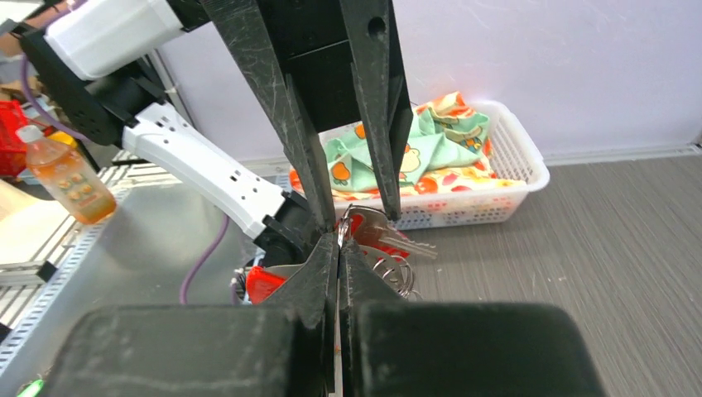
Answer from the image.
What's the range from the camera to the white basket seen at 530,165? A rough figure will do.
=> about 21 inches
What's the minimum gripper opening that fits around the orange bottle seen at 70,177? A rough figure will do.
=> about 3 inches
